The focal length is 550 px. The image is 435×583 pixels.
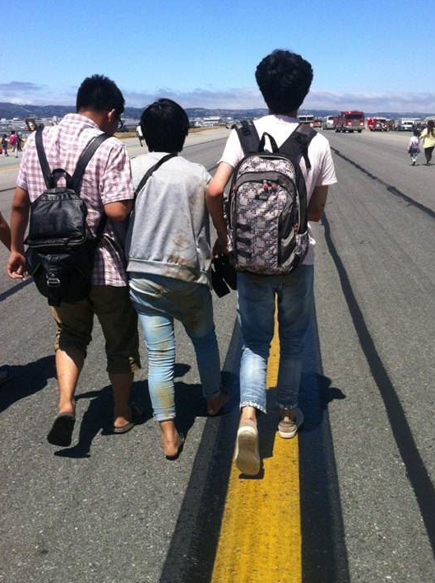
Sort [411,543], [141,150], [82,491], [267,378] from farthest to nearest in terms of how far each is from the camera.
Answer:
[141,150] > [267,378] > [82,491] > [411,543]

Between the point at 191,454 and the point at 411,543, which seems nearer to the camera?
the point at 411,543

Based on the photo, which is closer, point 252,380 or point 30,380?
point 252,380

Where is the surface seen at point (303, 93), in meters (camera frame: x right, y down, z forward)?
(0.42, -0.98, 2.72)

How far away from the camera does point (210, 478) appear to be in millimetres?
2816

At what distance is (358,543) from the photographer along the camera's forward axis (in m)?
2.33

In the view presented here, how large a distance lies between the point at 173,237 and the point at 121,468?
1.26 metres

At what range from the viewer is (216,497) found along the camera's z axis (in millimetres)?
2669

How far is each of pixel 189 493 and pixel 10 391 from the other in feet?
5.89

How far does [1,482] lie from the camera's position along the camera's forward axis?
2854 mm

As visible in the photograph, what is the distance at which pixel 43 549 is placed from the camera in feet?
7.80

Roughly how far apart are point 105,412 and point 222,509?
126 centimetres

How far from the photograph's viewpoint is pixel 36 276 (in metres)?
2.92

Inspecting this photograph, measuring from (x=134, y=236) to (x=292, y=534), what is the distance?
164 cm

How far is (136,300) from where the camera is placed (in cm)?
300

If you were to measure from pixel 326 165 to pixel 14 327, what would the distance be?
11.8 ft

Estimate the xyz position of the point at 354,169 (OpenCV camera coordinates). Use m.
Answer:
(5.05, -4.52, 20.23)

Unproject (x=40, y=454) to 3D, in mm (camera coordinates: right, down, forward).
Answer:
(-994, 914, 3102)

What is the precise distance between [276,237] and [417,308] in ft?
10.4

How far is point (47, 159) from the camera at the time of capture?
284cm

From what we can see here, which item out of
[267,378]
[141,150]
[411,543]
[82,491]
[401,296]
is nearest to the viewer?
[411,543]

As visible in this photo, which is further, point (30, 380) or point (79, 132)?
point (30, 380)

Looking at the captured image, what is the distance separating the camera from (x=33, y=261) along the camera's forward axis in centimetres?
290
